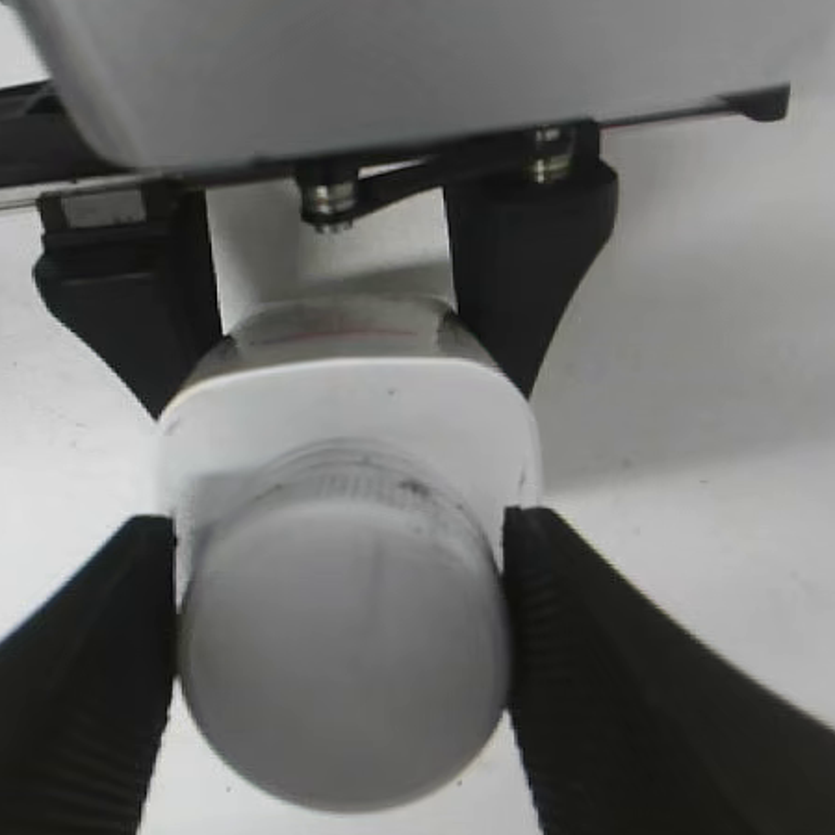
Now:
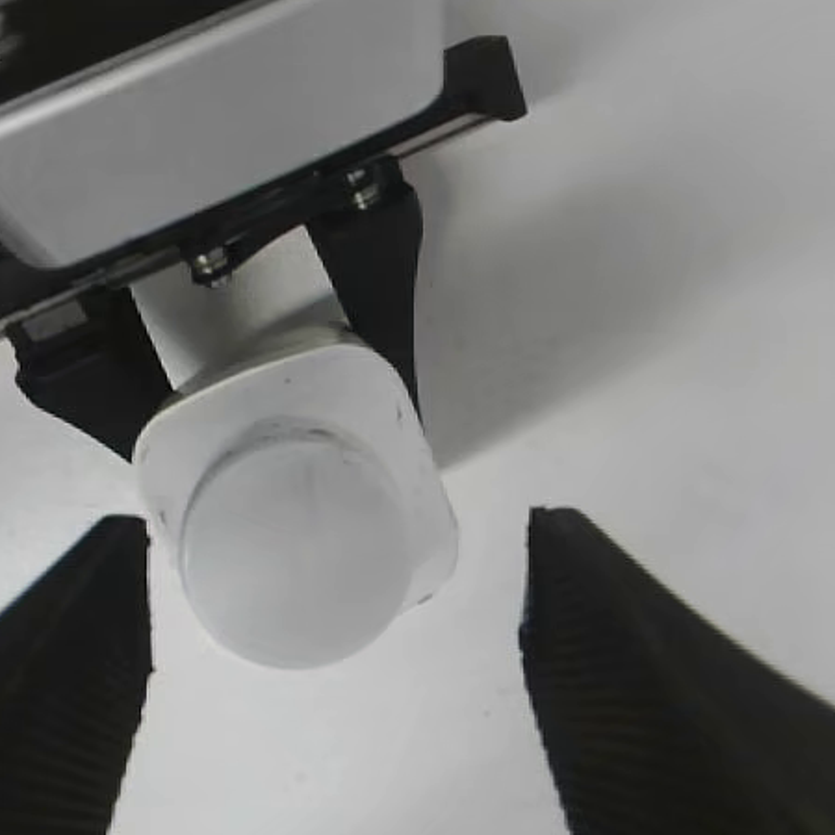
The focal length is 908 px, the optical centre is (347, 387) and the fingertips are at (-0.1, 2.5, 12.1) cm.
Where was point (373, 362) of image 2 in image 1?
[510, 401]
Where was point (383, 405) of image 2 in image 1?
[507, 465]
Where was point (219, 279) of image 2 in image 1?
[336, 224]
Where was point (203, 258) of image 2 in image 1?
[323, 191]
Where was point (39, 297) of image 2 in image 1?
[93, 173]
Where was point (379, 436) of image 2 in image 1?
[489, 505]
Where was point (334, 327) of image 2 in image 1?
[441, 311]
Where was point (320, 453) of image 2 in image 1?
[408, 531]
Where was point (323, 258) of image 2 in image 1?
[451, 213]
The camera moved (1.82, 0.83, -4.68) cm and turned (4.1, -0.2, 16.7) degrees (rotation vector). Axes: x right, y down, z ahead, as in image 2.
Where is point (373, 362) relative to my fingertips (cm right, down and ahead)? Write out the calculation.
In image 1: (510, 401)
Lens distortion: small
Without the rotation = (510, 401) rotated by (-4.1, 0.2, -16.7) degrees = (520, 417)
Parallax in x = 520 - 373 = 147 px
Pixels from centre = 520 - 347 = 173 px
Depth = (focal length * move right - pixels from centre * move ahead) / parallax = (908 * 1.82 - 173 * (-4.68)) / 147 = (1652.56 - (-809.64)) / 147 = 2462.2 / 147 = 16.7 cm
Right of the camera = (x - centre x) * depth / focal length = (373 - 347) * 16.7 / 908 = 0.5 cm
Down from the camera = (y - centre y) * depth / focal length = (362 - 387) * 16.7 / 908 = -0.5 cm
From the fingertips = (right, down, depth) - fingertips = (0.5, -0.5, 16.7) - (-0.1, 2.5, 12.1) = (0.6, -3.0, 4.6) cm
Between the fingers? no
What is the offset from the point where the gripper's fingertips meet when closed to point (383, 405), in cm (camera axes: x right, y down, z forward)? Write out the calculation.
In image 1: (507, 465)
Lens distortion: small
Without the rotation = (507, 465) rotated by (-4.1, 0.2, -16.7) degrees = (537, 480)
Parallax in x = 537 - 383 = 154 px
Pixels from centre = 537 - 347 = 190 px
Depth = (focal length * move right - pixels from centre * move ahead) / parallax = (908 * 1.82 - 190 * (-4.68)) / 154 = (1652.56 - (-889.2)) / 154 = 2541.76 / 154 = 16.5 cm
Right of the camera = (x - centre x) * depth / focal length = (383 - 347) * 16.5 / 908 = 0.7 cm
Down from the camera = (y - centre y) * depth / focal length = (405 - 387) * 16.5 / 908 = 0.3 cm
From the fingertips = (right, down, depth) - fingertips = (0.7, 0.3, 16.5) - (-0.1, 2.5, 12.1) = (0.8, -2.2, 4.4) cm
Between the fingers? no
